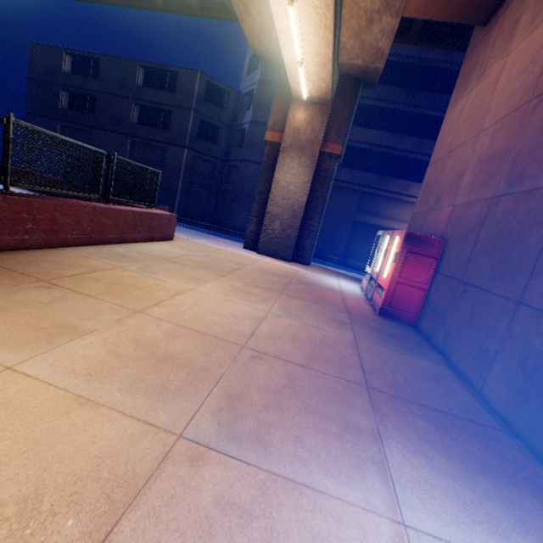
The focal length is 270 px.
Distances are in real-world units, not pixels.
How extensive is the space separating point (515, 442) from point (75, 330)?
4.68m

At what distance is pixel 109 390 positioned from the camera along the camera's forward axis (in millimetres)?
2141

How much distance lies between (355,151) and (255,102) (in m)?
8.81

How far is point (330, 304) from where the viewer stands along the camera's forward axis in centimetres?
636

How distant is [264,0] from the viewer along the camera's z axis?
22.6ft

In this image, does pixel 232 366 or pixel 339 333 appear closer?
pixel 232 366

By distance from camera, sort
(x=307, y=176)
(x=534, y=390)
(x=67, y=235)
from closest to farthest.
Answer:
(x=534, y=390) < (x=67, y=235) < (x=307, y=176)

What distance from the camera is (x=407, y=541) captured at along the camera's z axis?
1.57 meters

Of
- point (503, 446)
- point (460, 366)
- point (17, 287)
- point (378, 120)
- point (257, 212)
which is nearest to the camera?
point (503, 446)

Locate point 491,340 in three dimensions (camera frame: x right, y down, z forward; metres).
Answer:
(2.97, 0.93, 3.66)

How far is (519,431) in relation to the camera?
2.88 m

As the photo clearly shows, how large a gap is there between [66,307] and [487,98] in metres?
8.53

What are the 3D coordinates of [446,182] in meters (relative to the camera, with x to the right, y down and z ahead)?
(4.33, -2.19, 6.71)

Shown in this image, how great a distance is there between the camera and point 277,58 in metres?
9.61

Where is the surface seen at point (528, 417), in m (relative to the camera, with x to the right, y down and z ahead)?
(2.67, 1.52, 2.82)

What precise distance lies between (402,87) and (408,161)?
5258 millimetres

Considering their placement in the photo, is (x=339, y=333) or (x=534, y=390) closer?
(x=534, y=390)

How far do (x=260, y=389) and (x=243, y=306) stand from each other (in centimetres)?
224

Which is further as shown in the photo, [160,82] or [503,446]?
[160,82]

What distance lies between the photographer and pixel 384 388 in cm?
320

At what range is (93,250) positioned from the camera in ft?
19.5

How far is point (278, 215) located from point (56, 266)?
799 centimetres

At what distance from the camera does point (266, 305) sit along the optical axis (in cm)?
511
